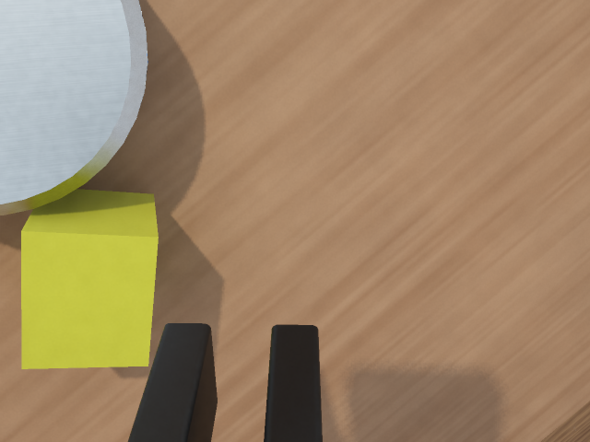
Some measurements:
My fingers reach the point at 583,89 once I move 12.0 cm to the right, 1.3 cm up and 13.4 cm forward.
The block lies roughly 6.0 cm from the fingertips.
The sideways correction needed to align the end effector with the point at 208,175 is 2.0 cm to the left.
